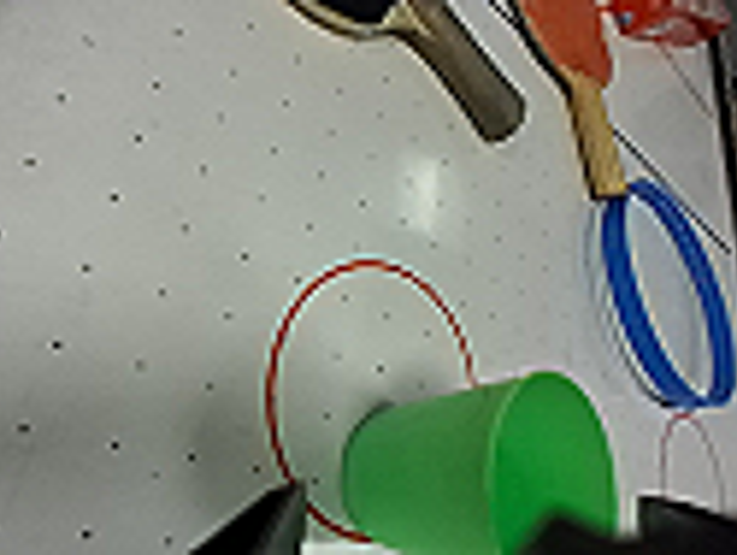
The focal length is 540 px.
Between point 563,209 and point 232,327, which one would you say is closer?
point 232,327

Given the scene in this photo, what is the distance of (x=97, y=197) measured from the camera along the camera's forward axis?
7.20 inches

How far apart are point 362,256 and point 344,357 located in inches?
1.92

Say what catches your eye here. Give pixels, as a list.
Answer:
- thin red ring (368, 274)

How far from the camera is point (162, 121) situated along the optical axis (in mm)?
203

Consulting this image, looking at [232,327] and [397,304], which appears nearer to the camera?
[232,327]

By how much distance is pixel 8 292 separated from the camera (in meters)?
0.161

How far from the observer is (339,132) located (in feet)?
0.853

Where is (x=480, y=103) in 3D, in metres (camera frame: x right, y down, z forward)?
(0.067, -0.104, 0.317)

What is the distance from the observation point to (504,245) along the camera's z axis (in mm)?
328

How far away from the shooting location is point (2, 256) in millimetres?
162

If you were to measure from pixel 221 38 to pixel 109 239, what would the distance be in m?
0.102

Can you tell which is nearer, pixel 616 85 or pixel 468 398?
pixel 468 398

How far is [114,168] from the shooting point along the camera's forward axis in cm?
18.9

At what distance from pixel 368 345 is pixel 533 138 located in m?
0.222

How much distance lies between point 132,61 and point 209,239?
0.071 metres

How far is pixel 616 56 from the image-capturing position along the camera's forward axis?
52.5 centimetres

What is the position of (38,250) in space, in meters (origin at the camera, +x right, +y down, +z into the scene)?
(-0.102, -0.008, 0.168)
